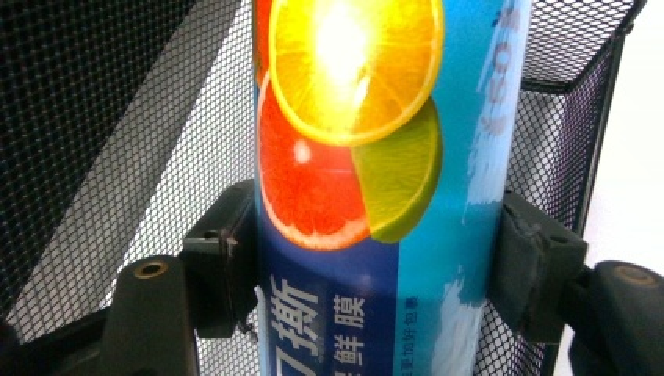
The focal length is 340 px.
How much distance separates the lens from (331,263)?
0.06 m

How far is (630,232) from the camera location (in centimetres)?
16.4

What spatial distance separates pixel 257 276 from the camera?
79 mm

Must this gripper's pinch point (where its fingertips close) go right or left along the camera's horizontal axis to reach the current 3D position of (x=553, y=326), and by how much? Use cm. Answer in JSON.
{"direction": "right", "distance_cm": 3.7}

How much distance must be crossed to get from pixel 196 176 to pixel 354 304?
0.22 metres

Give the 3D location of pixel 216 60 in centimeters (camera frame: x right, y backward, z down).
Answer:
(-9.2, -27.1, -10.2)

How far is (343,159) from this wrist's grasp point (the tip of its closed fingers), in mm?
58

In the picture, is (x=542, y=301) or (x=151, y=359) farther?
(x=542, y=301)

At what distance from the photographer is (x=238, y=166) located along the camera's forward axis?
0.24 m

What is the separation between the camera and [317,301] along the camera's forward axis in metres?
0.06

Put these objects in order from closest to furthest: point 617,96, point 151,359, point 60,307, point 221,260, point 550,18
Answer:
point 151,359 < point 221,260 < point 550,18 < point 617,96 < point 60,307

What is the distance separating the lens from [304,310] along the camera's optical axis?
0.07m

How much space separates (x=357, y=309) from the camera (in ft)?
0.20

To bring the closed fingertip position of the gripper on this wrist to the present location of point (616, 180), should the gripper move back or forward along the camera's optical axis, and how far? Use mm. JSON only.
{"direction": "forward", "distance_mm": 58}

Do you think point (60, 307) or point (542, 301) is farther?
point (60, 307)

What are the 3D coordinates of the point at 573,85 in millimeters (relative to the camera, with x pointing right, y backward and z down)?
(120, -167, -51)

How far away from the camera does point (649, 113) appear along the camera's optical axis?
17.3 centimetres

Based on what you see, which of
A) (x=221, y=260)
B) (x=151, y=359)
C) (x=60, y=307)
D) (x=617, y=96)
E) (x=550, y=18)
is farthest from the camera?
(x=60, y=307)

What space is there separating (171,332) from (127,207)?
232 millimetres

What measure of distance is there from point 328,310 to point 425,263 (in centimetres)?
2.0

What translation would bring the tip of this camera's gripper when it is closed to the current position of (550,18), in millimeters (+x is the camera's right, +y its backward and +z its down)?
(82, -28, -77)

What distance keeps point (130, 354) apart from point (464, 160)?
0.06m

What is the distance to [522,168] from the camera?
182 millimetres

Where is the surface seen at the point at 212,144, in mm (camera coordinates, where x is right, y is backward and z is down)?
(-89, -253, -32)

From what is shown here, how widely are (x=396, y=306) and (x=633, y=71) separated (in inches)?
8.13

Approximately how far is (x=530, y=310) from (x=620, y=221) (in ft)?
0.46

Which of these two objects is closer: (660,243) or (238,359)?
(660,243)
